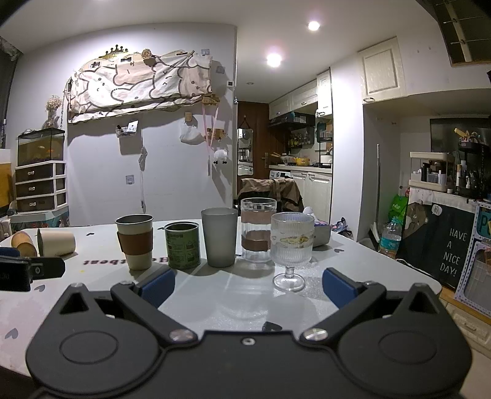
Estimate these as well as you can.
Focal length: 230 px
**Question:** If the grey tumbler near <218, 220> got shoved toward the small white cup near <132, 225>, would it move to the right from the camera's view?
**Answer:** no

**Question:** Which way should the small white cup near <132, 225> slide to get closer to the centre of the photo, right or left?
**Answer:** right

